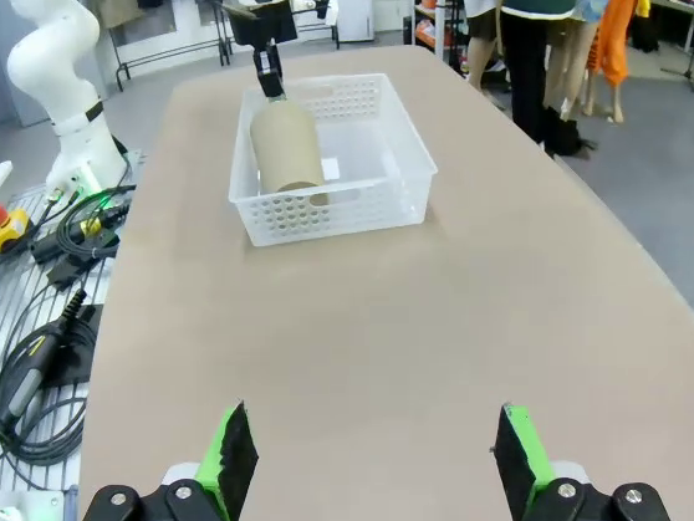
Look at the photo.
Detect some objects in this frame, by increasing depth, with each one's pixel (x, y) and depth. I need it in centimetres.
beige cylinder: [284, 136], 48.9 cm
white plastic basket: [378, 172], 57.4 cm
black handheld tool: [47, 248], 69.2 cm

